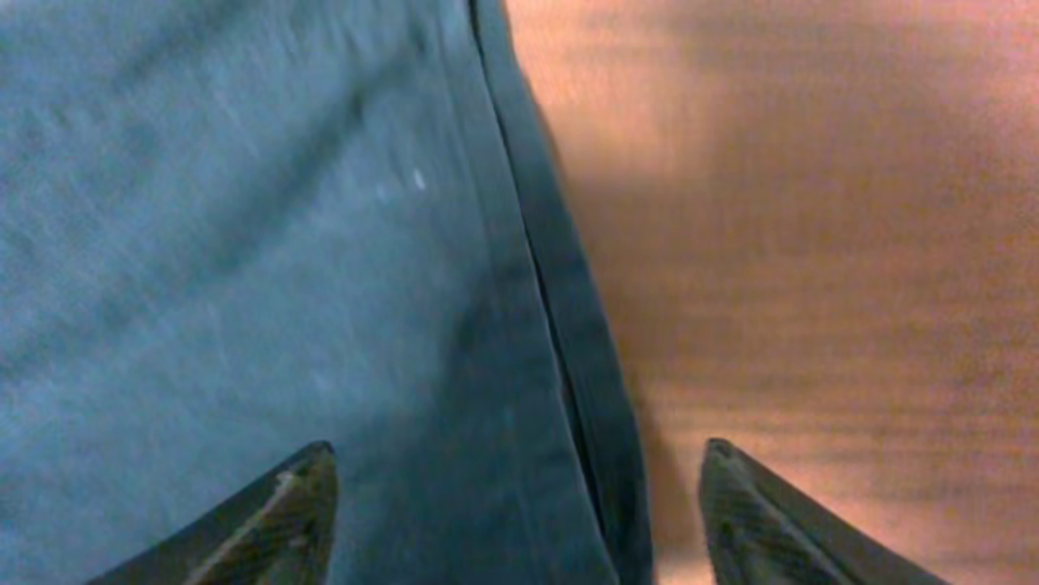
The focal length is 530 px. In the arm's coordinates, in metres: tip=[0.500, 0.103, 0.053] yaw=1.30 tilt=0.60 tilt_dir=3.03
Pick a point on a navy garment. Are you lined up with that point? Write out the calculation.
Navy garment: at (294, 268)
Spot straight below the gripper: (535, 443)
Offset right in the image ≈ -0.077 m
Offset up in the image ≈ 0.051 m
Image right, in the arm's axes = (cos(yaw), sin(yaw)) = (cos(1.30), sin(1.30)) = (0.267, 0.964)
Image up, in the arm's axes = (-sin(yaw), cos(yaw)) = (-0.964, 0.267)
Move = offset right × image right + offset up × image up = -0.077 × (0.267, 0.964) + 0.051 × (-0.964, 0.267) = (-0.070, -0.061) m
Target = tip + move = (0.500, 0.103) + (-0.070, -0.061) = (0.430, 0.042) m
Distance to move = √((-0.070)² + (-0.061)²) = 0.093 m
Lined up (within 0.02 m)? 0.093 ≥ 0.02, so no
